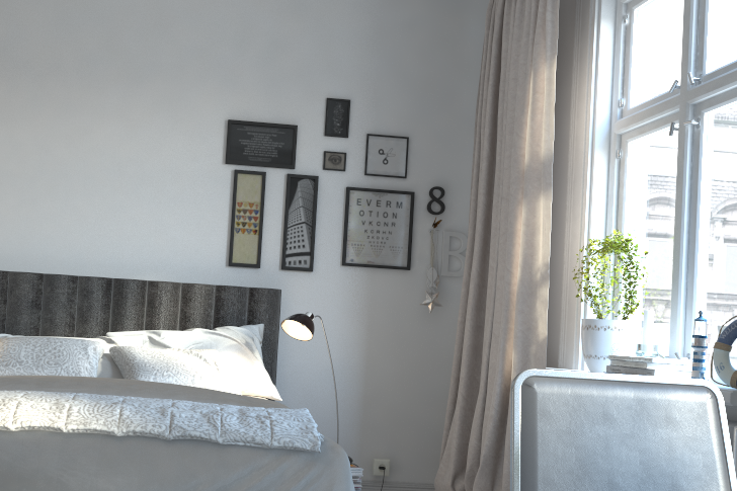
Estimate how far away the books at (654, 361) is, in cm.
311.4
